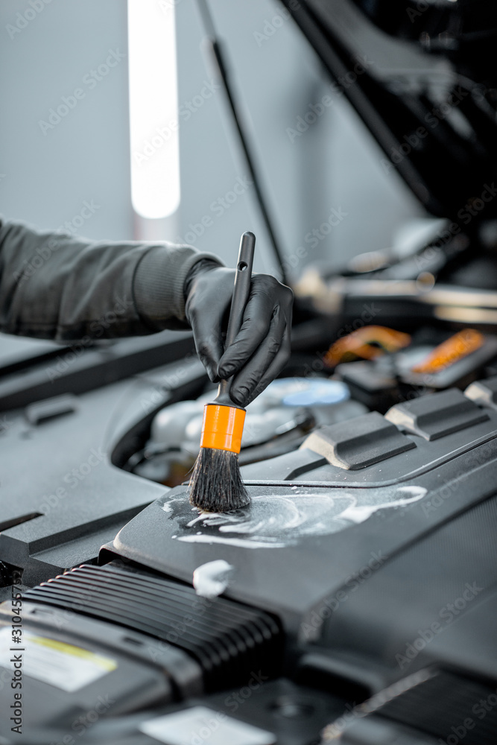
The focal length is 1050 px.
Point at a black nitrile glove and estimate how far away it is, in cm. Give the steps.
Position in the image: (253, 334)
Endpoints: (207, 261), (265, 386)
Span in pixels = sqrt((265 - 207)^2 + (386 - 261)^2) = 138 px
Physical span: about 12.1 cm
Distance from the camera = focal length * physical span / span in pixels = 1050 * 12.1 / 138 = 92.1 cm
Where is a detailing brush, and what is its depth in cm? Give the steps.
Position in the image: (225, 416)
Endpoints: (214, 509), (247, 232)
Span in pixels = sqrt((247 - 214)^2 + (509 - 232)^2) = 279 px
Physical span: about 22.2 cm
Distance from the camera = focal length * physical span / span in pixels = 1050 * 22.2 / 279 = 83.5 cm
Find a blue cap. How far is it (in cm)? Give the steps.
Position in the image: (310, 391)
Endpoints: (270, 388), (349, 393)
Span in pixels = sqrt((349 - 270)^2 + (393 - 388)^2) = 79 px
Physical span: about 9.2 cm
Distance from the camera = focal length * physical span / span in pixels = 1050 * 9.2 / 79 = 122.3 cm
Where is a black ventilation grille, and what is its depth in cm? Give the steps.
Position in the image: (171, 620)
Endpoints: (51, 579), (279, 655)
Span in pixels = sqrt((279 - 51)^2 + (655 - 579)^2) = 240 px
Physical span: about 16.3 cm
Distance from the camera = focal length * physical span / span in pixels = 1050 * 16.3 / 240 = 71.3 cm
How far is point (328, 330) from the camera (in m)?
1.593
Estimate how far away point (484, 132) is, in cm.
149.9
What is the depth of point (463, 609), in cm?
69.4
